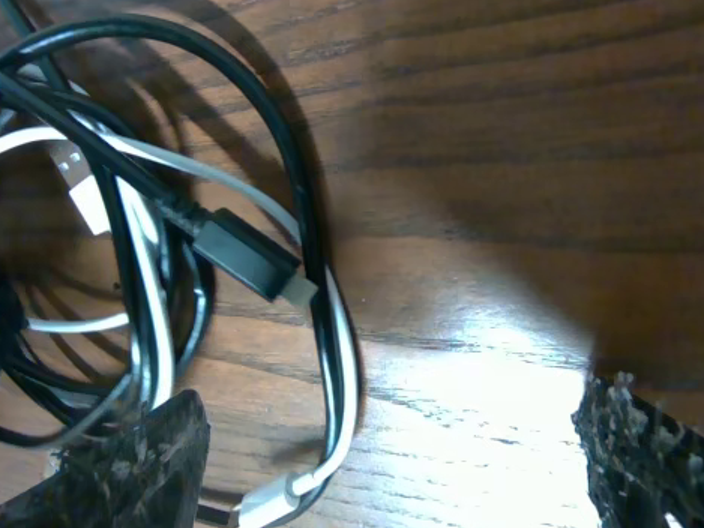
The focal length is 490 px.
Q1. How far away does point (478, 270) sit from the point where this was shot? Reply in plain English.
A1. Point (478, 270) is at a depth of 9.8 cm.

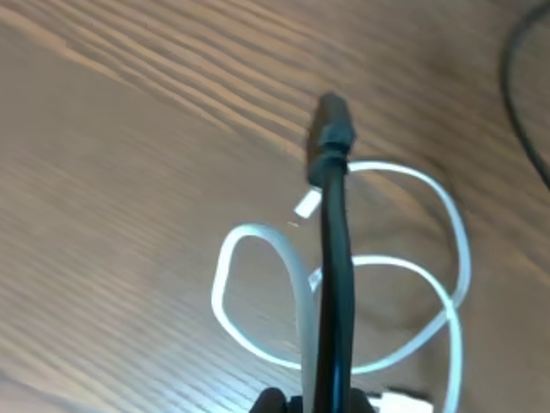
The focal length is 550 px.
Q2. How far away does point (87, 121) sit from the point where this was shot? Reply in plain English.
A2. Point (87, 121) is at a depth of 35.4 cm.

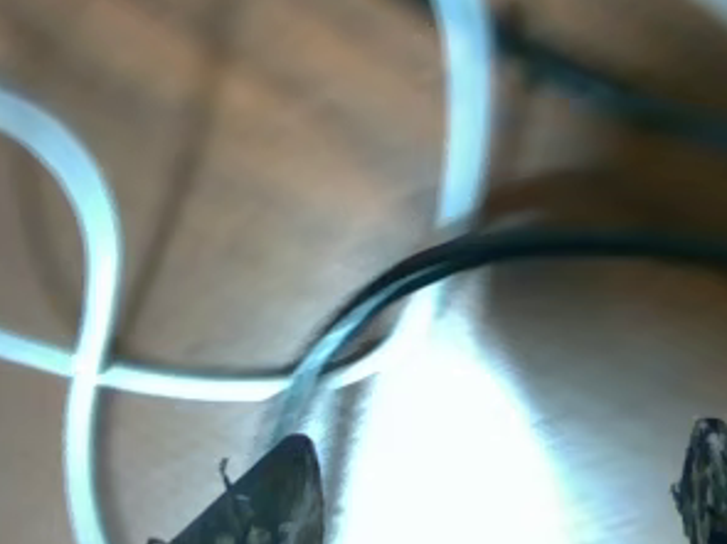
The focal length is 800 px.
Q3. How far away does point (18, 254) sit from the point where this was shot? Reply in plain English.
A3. Point (18, 254) is at a depth of 16.1 cm.

